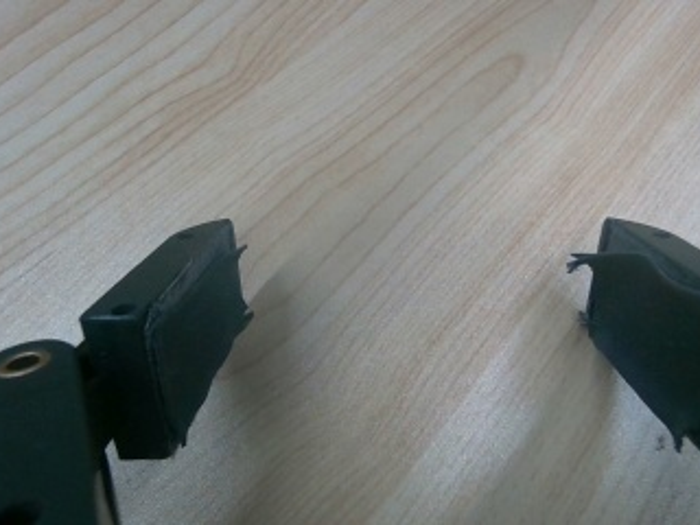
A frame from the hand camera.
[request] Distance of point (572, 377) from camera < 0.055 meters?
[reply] no
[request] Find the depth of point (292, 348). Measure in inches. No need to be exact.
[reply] 4 inches
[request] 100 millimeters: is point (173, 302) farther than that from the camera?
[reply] no
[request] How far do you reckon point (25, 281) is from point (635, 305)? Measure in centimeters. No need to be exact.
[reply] 13 centimeters
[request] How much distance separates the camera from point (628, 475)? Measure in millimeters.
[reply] 91 millimeters
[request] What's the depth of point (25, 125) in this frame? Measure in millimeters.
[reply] 135 millimeters
